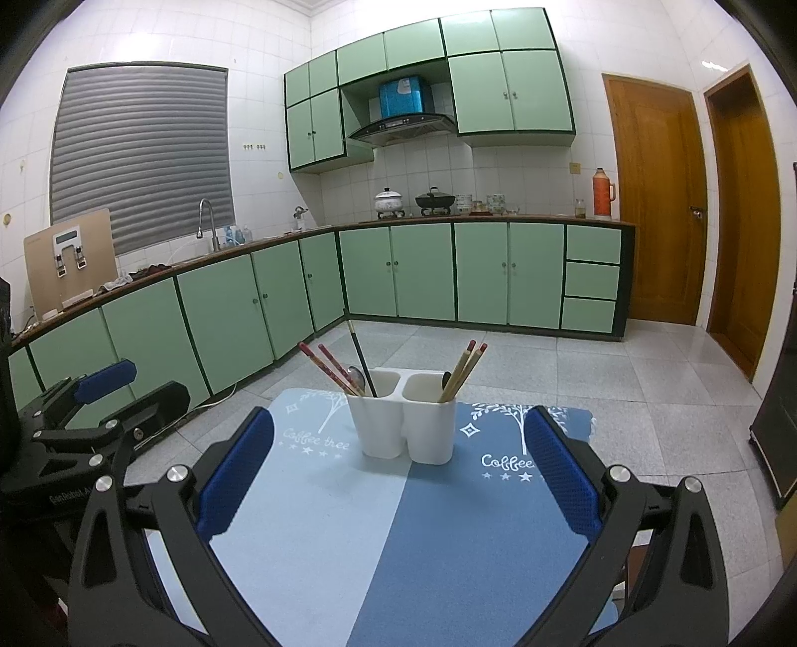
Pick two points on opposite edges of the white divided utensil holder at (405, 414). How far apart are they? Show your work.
True size ≈ 14.1 cm
Edge pixels: (350, 412), (454, 418)
Apparent size = √((454 − 350)² + (418 − 412)²) = 104 px
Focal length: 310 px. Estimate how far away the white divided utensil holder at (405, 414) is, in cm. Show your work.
Distance = focal length × true size ÷ apparent size = 310 × 14.1 ÷ 104 = 42.0 cm
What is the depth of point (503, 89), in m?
1.447
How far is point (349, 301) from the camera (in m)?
2.496
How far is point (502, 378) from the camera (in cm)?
149.3
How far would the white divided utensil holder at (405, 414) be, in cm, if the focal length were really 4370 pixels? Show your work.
Distance = focal length × true size ÷ apparent size = 4370 × 14.1 ÷ 104 = 592.5 cm
